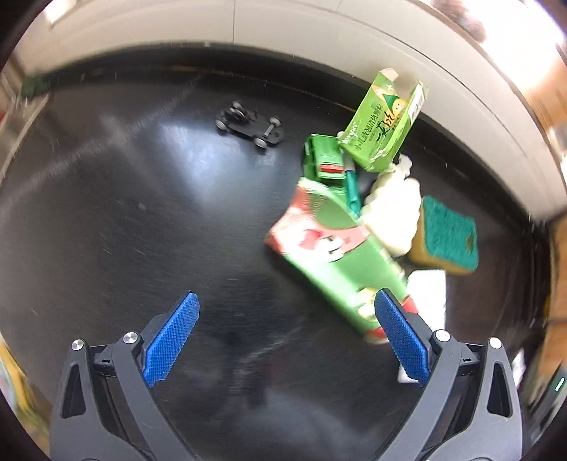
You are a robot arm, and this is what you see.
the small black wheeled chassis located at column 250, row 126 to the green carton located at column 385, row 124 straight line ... 14 centimeters.
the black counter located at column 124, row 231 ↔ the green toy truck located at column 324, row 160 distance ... 20 centimeters.
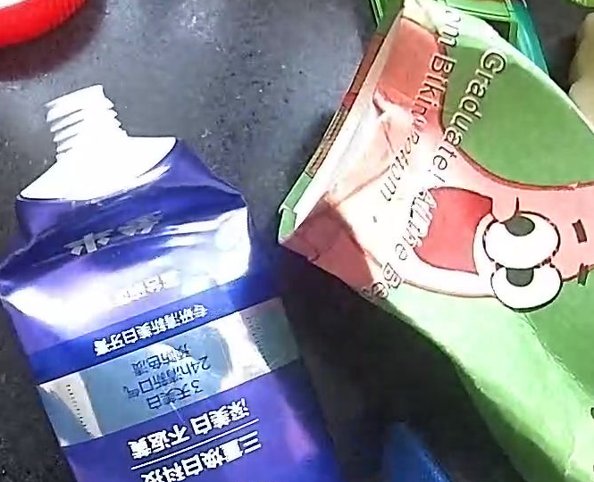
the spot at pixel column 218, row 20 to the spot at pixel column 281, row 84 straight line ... 3 centimeters.
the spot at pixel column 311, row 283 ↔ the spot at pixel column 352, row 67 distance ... 7 centimeters.
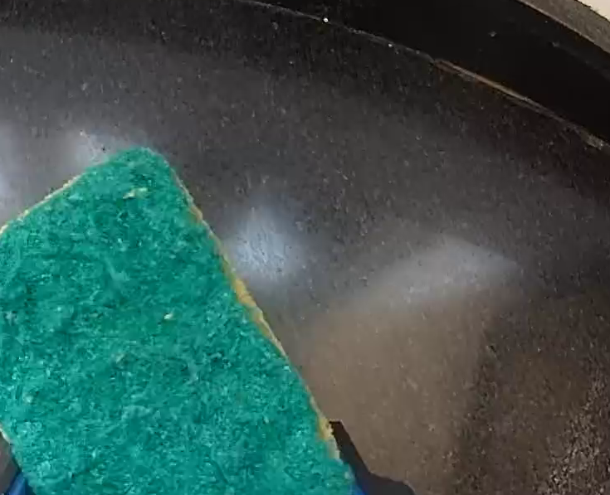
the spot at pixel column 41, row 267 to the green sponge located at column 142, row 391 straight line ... 3 centimeters.
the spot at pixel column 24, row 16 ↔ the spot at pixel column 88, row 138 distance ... 7 centimeters.
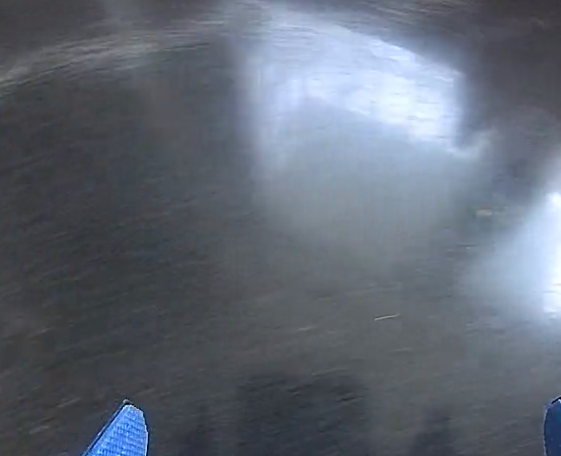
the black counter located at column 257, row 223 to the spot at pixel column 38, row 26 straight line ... 17 centimeters.
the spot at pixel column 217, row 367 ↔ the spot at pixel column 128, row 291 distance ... 4 centimeters.
